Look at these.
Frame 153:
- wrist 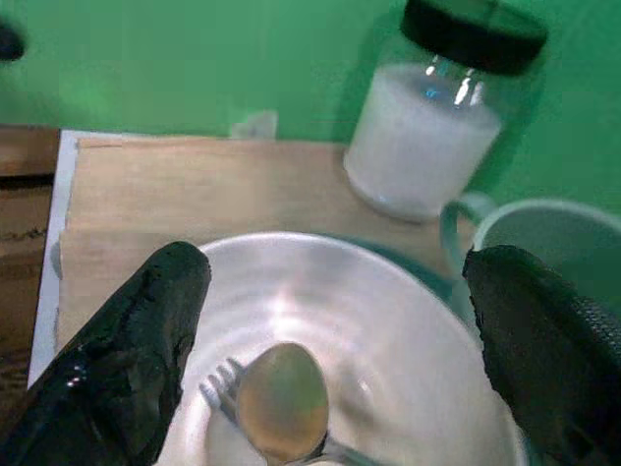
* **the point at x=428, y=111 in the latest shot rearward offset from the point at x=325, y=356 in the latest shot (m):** 0.074
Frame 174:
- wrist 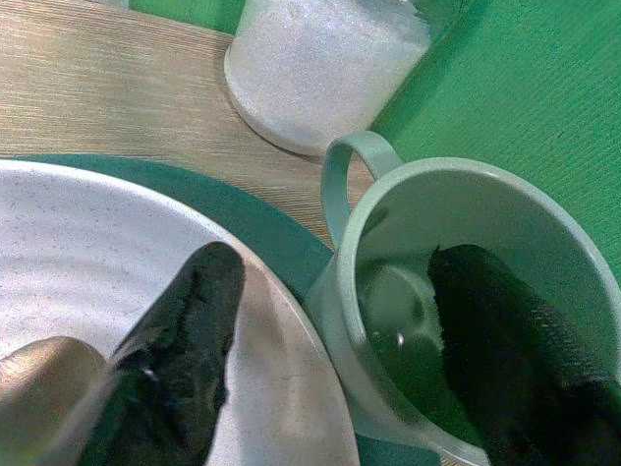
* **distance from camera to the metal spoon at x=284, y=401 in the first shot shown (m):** 0.166
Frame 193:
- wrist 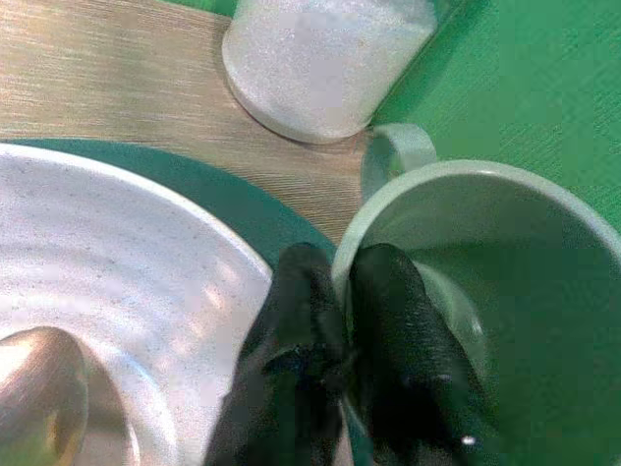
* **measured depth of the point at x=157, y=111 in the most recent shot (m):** 0.197
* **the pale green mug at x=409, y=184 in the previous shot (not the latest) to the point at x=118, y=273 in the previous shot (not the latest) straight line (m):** 0.091
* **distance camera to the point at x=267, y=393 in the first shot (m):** 0.167
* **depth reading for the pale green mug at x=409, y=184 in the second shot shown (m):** 0.112
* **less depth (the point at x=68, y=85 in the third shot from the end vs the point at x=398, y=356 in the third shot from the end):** point at x=398, y=356 in the third shot from the end
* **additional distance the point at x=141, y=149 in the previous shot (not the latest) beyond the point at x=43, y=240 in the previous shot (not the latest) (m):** 0.075
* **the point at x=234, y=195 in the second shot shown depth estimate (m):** 0.169
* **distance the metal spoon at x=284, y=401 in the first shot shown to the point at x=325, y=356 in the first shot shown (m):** 0.029
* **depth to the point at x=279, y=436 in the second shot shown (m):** 0.112
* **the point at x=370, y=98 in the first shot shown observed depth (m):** 0.293
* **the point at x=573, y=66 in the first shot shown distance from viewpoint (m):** 0.256
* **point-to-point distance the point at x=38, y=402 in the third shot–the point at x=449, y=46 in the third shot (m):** 0.232
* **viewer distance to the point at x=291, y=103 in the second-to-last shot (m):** 0.208
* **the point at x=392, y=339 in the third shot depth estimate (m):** 0.064
